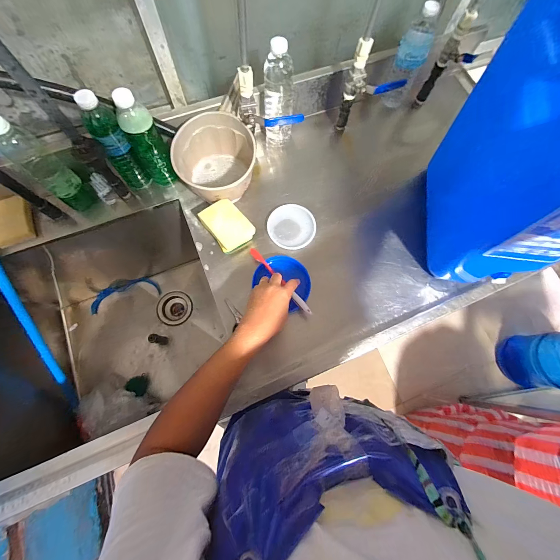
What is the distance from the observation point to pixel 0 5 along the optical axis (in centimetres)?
43.3

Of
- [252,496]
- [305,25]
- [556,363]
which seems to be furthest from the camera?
[556,363]

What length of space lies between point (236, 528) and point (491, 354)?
171.6 centimetres

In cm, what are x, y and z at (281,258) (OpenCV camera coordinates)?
(0.2, -4.7, 57.7)

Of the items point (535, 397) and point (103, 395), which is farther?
point (535, 397)

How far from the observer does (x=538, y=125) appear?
0.320 meters

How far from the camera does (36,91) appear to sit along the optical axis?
1.227 ft

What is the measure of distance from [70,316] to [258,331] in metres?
0.842

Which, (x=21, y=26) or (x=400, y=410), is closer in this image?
(x=21, y=26)

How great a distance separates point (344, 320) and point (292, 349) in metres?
0.128

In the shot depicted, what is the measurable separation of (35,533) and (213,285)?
101.5 centimetres

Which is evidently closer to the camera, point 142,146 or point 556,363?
point 142,146

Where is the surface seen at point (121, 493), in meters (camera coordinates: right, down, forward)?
(-0.173, 0.234, 0.292)

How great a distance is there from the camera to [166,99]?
664mm

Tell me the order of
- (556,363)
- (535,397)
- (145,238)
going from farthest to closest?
1. (535,397)
2. (556,363)
3. (145,238)

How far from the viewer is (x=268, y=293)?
45.4 centimetres

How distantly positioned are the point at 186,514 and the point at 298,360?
33.9 cm

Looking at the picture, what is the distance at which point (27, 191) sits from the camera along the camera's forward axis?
0.535 m

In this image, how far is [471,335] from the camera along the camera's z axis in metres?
1.505

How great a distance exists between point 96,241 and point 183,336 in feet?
1.647

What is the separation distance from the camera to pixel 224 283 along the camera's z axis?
57.9 cm

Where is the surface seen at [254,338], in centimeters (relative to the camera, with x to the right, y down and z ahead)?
(-3.9, 9.1, 41.2)

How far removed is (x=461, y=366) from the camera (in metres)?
1.481
